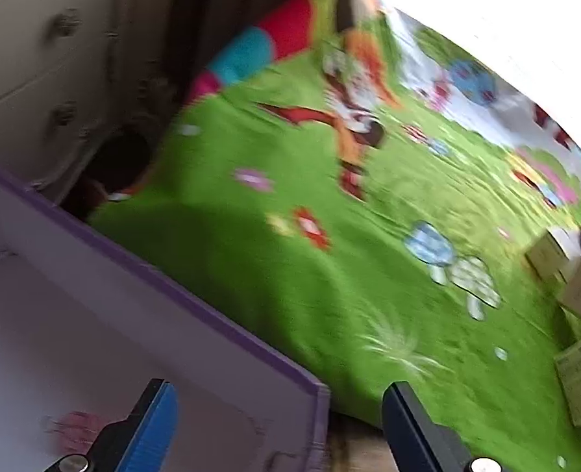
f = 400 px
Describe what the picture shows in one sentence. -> Two dark gripper fingers reach in from the bottom edge, over a pale open bin with a purple rim on the left and a bright green cartoon-print cloth on the right, with some boxy objects at the right edge.
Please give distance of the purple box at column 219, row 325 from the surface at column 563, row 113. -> 0.76 m.
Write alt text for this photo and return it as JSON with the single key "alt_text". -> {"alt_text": "A robot gripper's view of a pale purple open container beside a green cloth printed with flowers, mushrooms and cartoon figures."}
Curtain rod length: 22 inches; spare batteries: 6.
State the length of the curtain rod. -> 22 inches
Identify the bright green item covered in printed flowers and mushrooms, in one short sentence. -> It is a piece of cloth with a cartoon meadow print.
